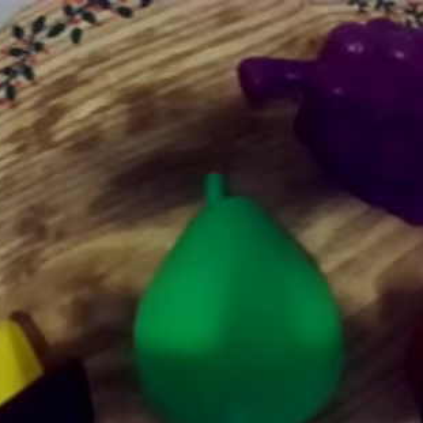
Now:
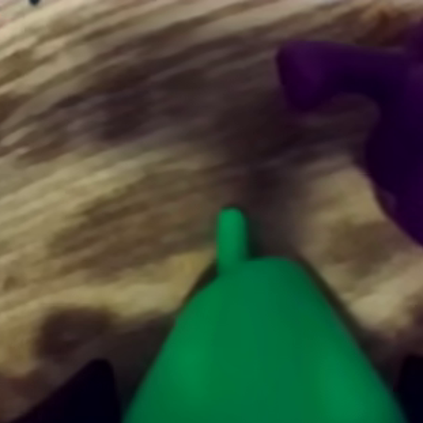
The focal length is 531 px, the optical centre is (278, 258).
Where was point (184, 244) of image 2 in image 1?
[183, 200]
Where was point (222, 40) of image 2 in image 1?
[204, 65]
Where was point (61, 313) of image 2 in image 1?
[96, 254]
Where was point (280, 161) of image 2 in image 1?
[246, 142]
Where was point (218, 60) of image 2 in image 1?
[202, 78]
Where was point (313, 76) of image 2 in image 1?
[259, 79]
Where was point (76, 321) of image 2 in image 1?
[108, 258]
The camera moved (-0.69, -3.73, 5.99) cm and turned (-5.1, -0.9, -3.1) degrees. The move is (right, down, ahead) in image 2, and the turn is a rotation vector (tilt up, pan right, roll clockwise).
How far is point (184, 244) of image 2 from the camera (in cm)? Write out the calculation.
In image 1: (183, 200)
Lens distortion: small
With the camera's turn undone = (183, 200) rotated by (5.1, 0.9, 3.1) degrees = (195, 147)
Parallax in y = 147 - 244 = -97 px
Pixels from centre = 147 - 258 = -111 px
Depth = (focal length * move down - pixels from centre * move ahead) / parallax = (531 * (-3.73) - (-111) * 5.99) / (-97) = (-1980.63 - (-664.89)) / (-97) = -1315.74 / (-97) = 13.6 cm
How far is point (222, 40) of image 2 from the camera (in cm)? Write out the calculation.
In image 1: (204, 65)
Lens distortion: too large to triangulate
Depth ≈ 12.9 cm
